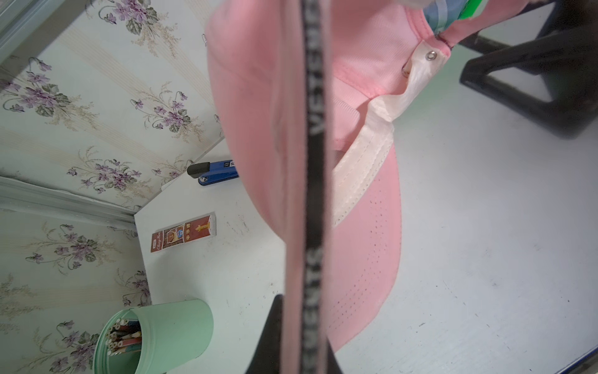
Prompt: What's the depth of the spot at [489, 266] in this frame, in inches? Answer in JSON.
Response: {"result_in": 13.0}

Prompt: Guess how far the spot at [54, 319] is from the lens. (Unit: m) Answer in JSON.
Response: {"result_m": 0.398}

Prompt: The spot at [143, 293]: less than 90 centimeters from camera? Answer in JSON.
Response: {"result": true}

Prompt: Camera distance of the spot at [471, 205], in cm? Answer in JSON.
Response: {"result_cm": 36.2}

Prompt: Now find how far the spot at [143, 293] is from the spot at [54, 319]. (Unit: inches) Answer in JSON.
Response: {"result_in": 7.2}

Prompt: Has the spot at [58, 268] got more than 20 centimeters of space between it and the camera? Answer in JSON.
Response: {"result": true}

